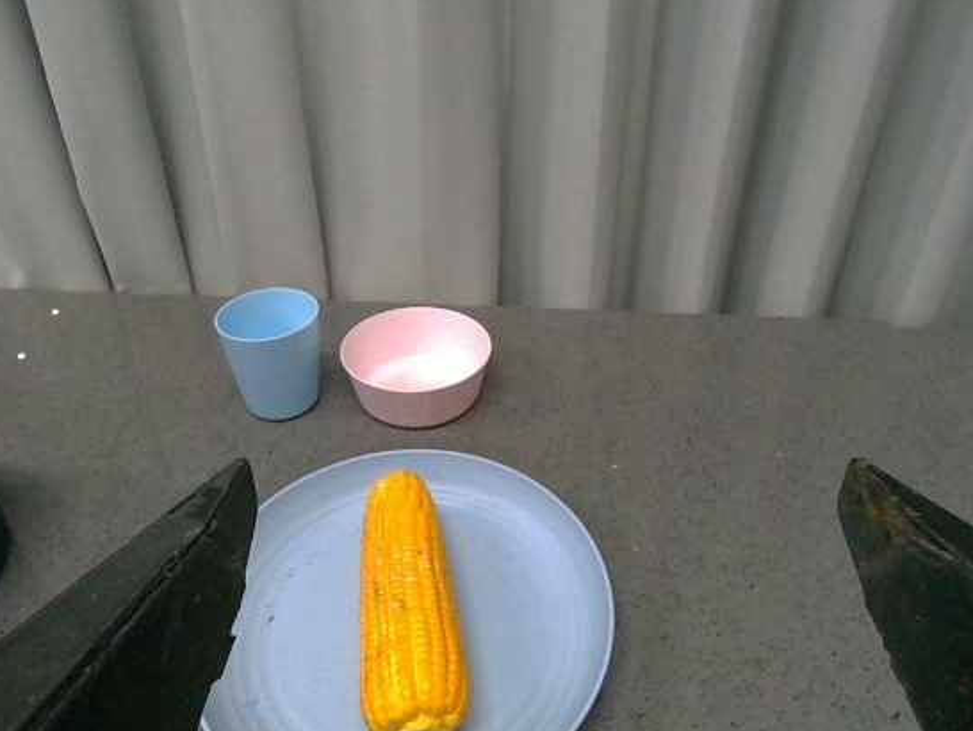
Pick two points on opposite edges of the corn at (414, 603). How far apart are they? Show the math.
Physical size ≈ 4.9 cm
Endpoints: (360, 603), (457, 603)
Apparent size = 457 - 360 = 97 px
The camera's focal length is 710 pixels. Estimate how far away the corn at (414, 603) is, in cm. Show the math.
Distance from the camera = focal length · physical size / apparent size = 710 · 4.9 / 97 = 35.9 cm
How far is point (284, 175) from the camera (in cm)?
64.6
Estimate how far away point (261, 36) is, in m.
0.573
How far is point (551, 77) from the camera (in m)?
0.609
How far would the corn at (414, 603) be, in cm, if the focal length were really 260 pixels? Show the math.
Distance from the camera = focal length · physical size / apparent size = 260 · 4.9 / 97 = 13.1 cm
